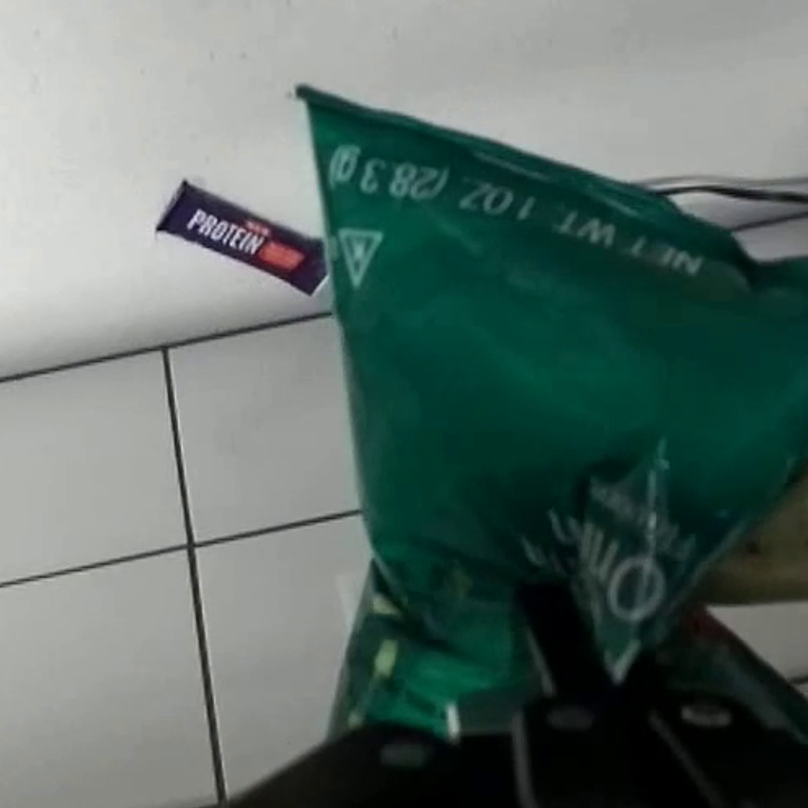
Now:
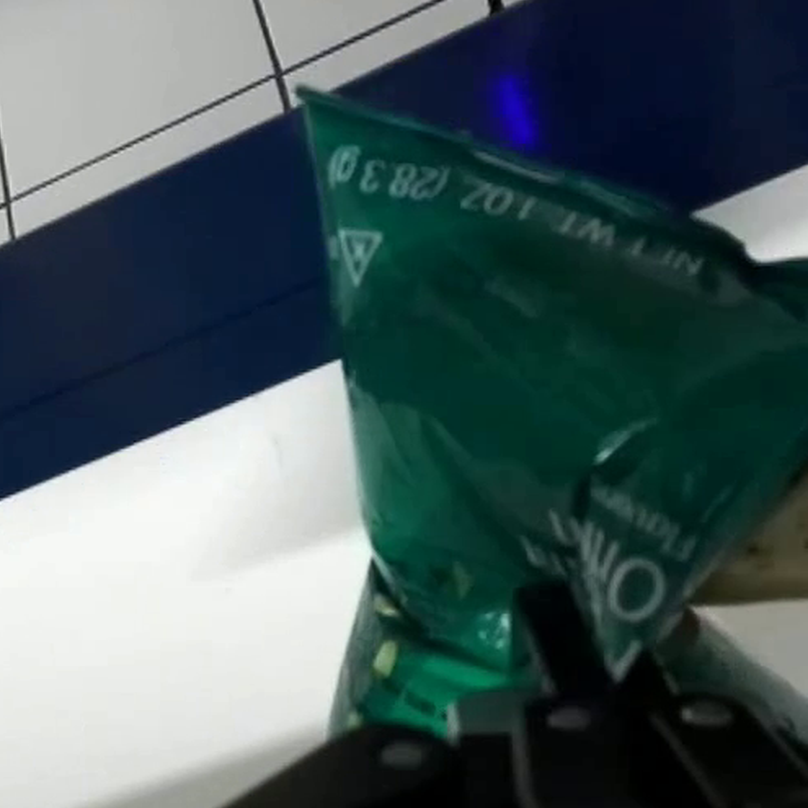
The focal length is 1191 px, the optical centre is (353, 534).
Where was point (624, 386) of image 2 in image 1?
moved
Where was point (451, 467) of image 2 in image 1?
moved
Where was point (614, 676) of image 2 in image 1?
on the gripper
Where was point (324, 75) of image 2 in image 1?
[232, 554]
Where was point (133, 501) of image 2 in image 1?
out of view
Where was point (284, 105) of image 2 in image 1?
[193, 572]
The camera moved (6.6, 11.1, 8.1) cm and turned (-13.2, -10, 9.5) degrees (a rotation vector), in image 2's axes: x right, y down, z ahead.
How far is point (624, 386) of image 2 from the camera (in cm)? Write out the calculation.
In image 1: it moved, so can't triangulate
Depth by eye: about 14.6 cm
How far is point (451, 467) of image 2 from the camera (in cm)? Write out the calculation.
In image 1: it moved, so can't triangulate
Depth by eye: about 15.5 cm
